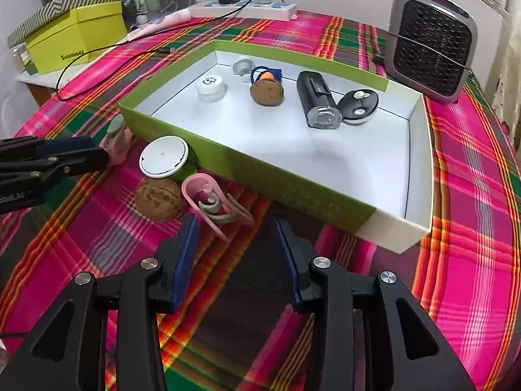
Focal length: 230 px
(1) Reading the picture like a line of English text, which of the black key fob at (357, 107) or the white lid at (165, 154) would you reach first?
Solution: the white lid
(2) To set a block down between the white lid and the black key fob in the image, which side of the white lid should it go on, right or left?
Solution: right
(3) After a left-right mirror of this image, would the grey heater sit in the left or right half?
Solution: left
